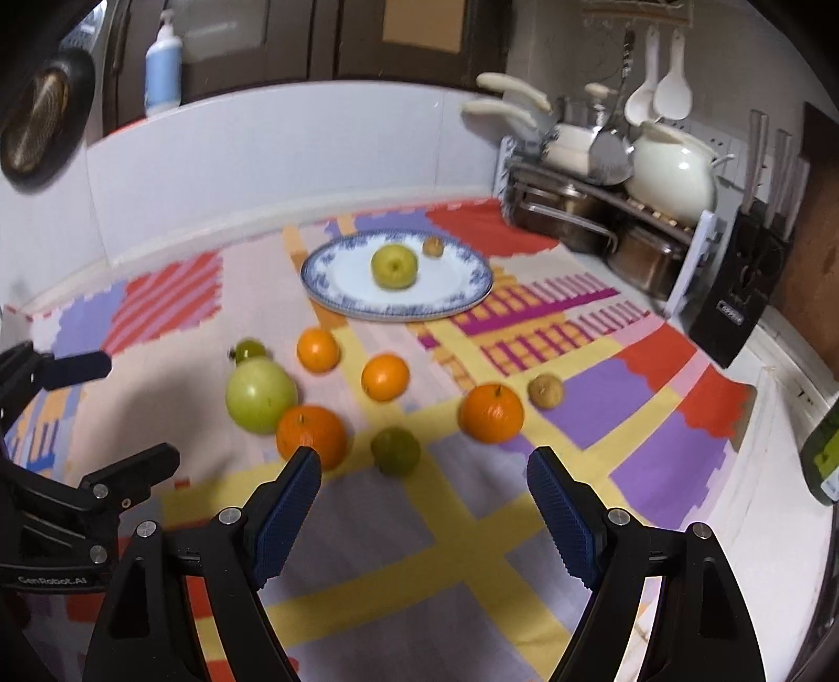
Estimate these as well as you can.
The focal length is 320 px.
Give your best guess for how wide the big yellow-green fruit seen at (394, 266) is.
4.7cm

Is it the patterned cloth or the plate that's closer to the camera?
the patterned cloth

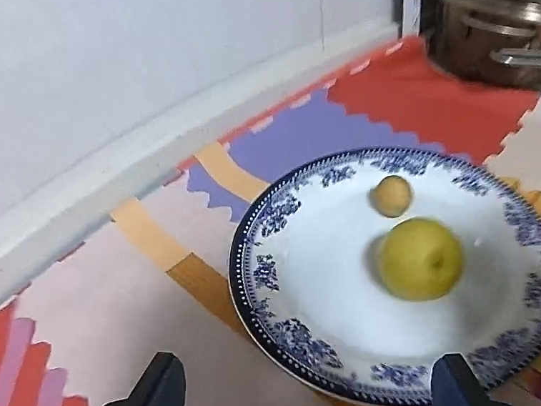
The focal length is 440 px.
Give your best guess for how wide the yellow fruit seen at (422, 254) is.
4.8cm

